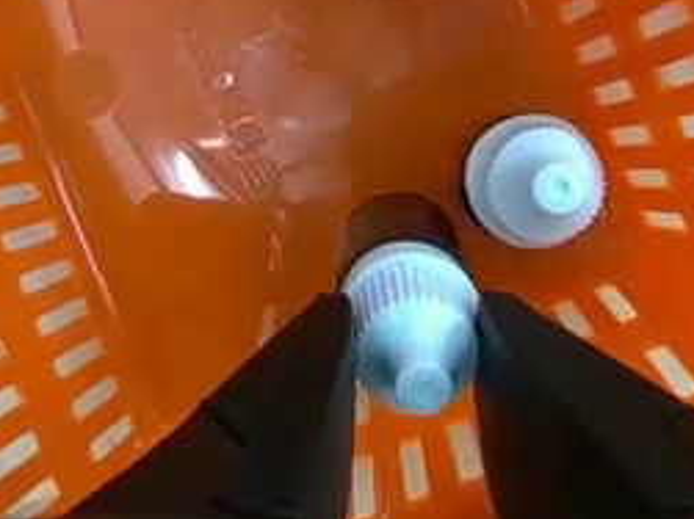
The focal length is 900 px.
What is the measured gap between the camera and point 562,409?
3.10 inches

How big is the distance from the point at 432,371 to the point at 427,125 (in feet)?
0.21

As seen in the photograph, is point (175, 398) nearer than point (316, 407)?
No

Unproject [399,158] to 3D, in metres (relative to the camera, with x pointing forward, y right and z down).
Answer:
(0.153, 0.009, -0.017)

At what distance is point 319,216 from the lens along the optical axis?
0.15 metres

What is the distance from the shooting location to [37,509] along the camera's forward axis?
12.5 centimetres

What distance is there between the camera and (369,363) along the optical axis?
101 millimetres

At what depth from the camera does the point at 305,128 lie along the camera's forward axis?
15.3 centimetres

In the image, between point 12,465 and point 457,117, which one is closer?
point 12,465

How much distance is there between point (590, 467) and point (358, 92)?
0.302 feet

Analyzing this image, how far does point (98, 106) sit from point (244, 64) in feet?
0.09

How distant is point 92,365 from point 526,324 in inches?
3.15

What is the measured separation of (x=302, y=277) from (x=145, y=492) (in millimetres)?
95

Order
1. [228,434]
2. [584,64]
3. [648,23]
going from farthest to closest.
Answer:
[584,64] > [648,23] > [228,434]

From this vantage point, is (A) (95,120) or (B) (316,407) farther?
(A) (95,120)

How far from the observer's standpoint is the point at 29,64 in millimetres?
154

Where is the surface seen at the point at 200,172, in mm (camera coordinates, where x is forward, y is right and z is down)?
(155, -25, -15)

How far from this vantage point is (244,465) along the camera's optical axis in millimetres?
67

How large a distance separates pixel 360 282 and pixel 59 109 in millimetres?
76

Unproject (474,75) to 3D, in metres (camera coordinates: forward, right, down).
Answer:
(0.150, 0.021, -0.031)

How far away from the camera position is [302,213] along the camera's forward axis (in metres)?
0.15

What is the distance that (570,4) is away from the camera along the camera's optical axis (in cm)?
13.5

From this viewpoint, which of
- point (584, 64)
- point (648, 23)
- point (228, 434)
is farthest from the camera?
point (584, 64)
